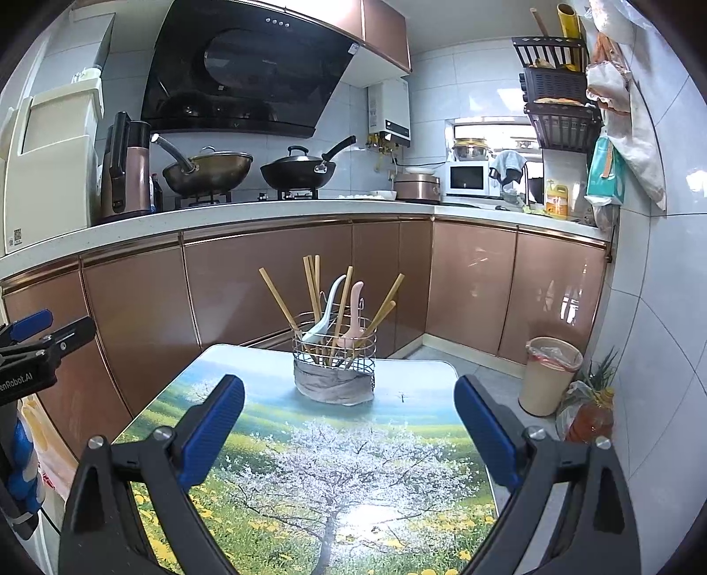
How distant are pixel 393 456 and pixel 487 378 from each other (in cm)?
107.1

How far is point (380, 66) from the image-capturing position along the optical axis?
1.104 metres

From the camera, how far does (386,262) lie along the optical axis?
3.638 feet

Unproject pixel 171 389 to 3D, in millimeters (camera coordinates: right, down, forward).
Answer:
(-370, 188, 451)

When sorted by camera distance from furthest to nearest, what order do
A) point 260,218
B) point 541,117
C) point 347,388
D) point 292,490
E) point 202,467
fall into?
point 541,117, point 260,218, point 347,388, point 292,490, point 202,467

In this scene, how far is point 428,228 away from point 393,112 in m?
0.934

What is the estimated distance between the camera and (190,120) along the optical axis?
31.72 inches

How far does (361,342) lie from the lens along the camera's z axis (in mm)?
426

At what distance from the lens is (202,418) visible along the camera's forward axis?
7.2 cm

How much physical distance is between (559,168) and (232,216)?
173.9 cm

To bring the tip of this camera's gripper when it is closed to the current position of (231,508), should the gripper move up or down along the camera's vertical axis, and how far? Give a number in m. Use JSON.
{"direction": "down", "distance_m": 0.227}

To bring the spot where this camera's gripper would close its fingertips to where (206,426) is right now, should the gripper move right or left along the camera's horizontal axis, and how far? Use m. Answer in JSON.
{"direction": "left", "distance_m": 0.047}

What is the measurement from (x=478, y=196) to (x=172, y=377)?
1.865 metres

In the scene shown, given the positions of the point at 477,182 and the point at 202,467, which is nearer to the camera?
the point at 202,467

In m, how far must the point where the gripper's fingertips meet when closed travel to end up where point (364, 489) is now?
0.263

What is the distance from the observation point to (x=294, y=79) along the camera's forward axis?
886mm

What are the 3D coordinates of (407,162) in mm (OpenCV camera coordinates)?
(435, -1026, 1841)

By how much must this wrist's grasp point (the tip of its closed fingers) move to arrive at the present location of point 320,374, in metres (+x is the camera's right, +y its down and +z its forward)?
(-0.051, 0.090, 0.306)

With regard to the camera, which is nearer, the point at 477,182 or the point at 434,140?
the point at 477,182

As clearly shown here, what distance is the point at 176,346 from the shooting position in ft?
1.867

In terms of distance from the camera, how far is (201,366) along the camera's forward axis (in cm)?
54.3

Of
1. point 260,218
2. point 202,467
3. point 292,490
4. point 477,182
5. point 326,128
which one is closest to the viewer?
point 202,467

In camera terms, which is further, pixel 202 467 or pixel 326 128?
pixel 326 128

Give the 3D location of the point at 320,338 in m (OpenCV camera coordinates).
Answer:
(-0.049, 0.066, 0.440)

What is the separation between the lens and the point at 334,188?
1.525m

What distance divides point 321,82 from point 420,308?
1255 mm

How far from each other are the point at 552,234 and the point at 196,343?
1.348m
